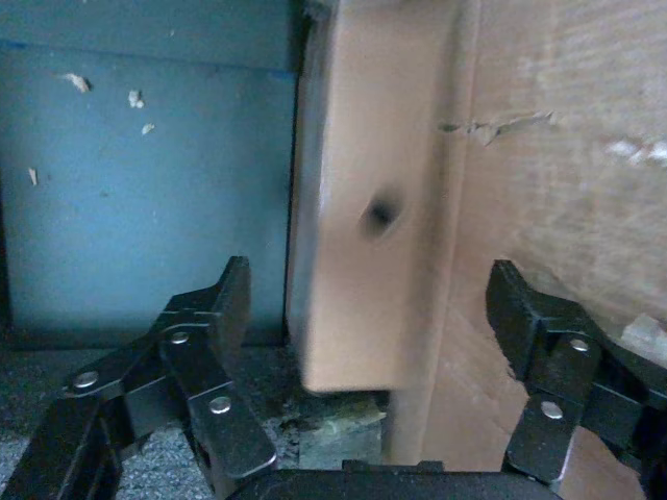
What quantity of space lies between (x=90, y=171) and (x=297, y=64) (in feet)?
0.433

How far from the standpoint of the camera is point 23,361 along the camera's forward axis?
0.848 feet

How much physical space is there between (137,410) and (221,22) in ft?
0.699

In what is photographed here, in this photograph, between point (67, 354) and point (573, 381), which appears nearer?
point (573, 381)

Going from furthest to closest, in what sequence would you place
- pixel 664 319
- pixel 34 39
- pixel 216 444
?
pixel 34 39, pixel 664 319, pixel 216 444

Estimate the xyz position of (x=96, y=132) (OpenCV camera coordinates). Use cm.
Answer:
(-13.1, -6.5, 25.4)

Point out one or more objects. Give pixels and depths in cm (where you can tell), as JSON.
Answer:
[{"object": "small cardboard box", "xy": [362, 207]}, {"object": "wall", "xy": [608, 156], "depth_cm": 12.6}]

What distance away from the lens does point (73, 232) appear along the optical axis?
26.6 centimetres

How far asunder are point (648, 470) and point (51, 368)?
27.8cm

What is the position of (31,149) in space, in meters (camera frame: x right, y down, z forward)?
(-0.165, -0.055, 0.251)

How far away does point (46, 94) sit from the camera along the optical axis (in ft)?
0.805

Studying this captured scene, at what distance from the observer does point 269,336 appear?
30.8 centimetres

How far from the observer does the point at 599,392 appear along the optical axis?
0.324 ft

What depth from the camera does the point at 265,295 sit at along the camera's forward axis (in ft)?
0.986

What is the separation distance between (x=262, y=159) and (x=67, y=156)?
0.107m

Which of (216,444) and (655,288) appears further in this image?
(655,288)

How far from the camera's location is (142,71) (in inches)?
9.81

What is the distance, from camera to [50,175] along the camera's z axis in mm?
256
